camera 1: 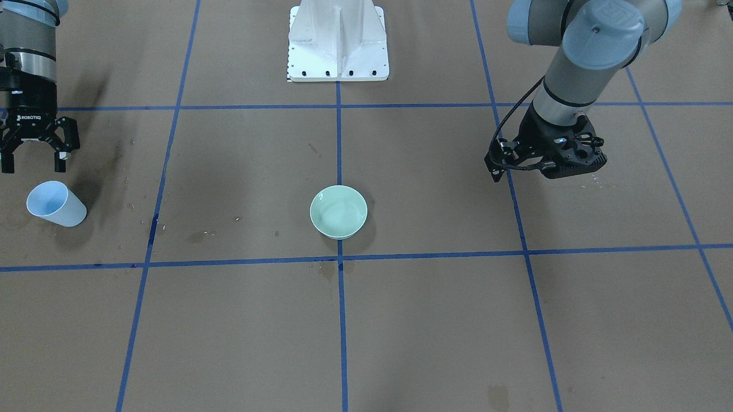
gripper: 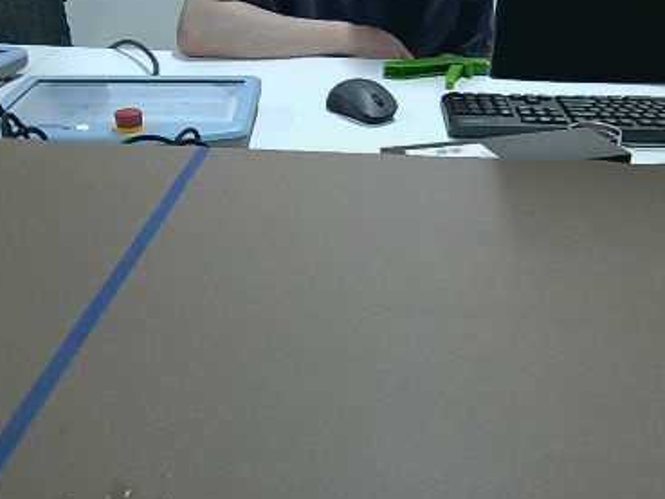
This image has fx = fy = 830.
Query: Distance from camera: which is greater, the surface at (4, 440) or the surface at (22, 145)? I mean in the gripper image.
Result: the surface at (22, 145)
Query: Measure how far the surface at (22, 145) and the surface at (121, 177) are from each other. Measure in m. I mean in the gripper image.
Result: 0.109 metres
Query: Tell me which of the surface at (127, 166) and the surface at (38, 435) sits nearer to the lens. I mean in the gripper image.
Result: the surface at (38, 435)
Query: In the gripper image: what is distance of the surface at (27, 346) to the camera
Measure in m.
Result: 0.427 metres
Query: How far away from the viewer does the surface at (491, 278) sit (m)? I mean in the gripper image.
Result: 0.482 metres
